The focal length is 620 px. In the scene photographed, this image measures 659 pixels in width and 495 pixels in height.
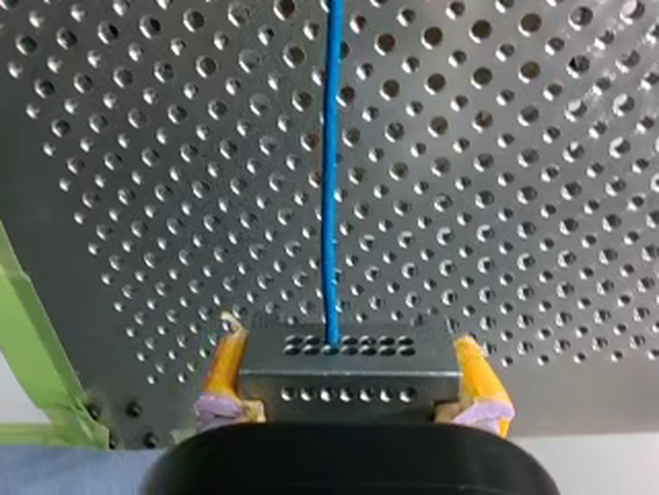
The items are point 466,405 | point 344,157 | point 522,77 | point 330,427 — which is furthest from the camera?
point 344,157

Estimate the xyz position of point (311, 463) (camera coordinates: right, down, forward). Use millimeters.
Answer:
(-2, 26, 76)

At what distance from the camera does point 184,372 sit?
39.1 centimetres

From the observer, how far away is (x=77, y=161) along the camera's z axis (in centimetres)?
31.9

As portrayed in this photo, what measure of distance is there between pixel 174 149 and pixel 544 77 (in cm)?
17.5

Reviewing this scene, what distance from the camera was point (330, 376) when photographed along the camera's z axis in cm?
11.2

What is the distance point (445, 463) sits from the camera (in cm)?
7.5

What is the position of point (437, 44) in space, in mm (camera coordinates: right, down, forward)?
(46, -86, 267)

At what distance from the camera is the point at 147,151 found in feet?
1.01

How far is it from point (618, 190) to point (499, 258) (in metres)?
0.07

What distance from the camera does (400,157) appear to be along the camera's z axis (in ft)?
0.97

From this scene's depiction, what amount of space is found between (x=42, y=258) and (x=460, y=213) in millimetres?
232

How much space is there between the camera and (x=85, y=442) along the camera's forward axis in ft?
1.45

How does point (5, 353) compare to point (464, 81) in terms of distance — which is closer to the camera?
point (464, 81)

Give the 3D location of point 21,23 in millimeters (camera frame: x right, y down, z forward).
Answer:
(-136, -98, 280)

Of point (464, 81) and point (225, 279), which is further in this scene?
point (225, 279)

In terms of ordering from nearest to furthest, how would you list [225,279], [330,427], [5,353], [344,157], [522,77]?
[330,427] → [522,77] → [344,157] → [225,279] → [5,353]

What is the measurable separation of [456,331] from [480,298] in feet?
0.09

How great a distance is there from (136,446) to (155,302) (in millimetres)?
130

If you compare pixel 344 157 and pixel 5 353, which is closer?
pixel 344 157

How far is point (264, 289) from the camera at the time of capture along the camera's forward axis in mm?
348

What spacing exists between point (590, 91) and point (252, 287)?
0.20 metres

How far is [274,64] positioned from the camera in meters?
0.28
